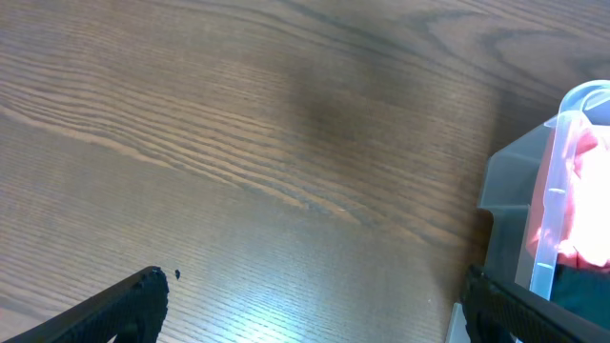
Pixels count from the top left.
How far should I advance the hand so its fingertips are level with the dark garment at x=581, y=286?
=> approximately 2.8 in
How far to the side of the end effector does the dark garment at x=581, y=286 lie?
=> 6.9 in to the right
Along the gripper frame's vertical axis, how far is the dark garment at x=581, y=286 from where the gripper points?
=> 3.0 in down
